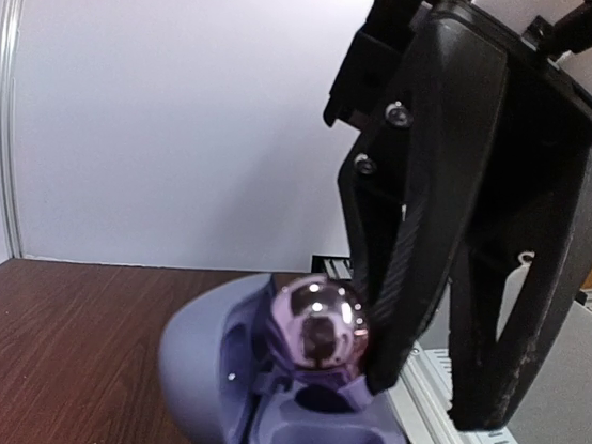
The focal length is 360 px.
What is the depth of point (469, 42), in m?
0.066
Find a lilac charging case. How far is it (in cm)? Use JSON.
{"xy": [245, 391], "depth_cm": 6.1}
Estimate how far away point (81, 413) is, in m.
0.280
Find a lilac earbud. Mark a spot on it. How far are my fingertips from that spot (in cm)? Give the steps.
Where the fingertips would meet: pixel (323, 427), depth: about 9.3 cm
Lilac earbud: pixel (318, 323), depth: about 6.1 cm
Forward = object depth - fingertip depth = 6.1 - 9.3 = -3.2 cm
Right of the fingertips: about -0.1 cm
Down from the fingertips: about -3.9 cm
Distance = sqrt(forward^2 + right^2 + down^2) = sqrt((-3.2)^2 + (-0.1)^2 + (-3.9)^2) = 5.0 cm
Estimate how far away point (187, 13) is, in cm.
56.4
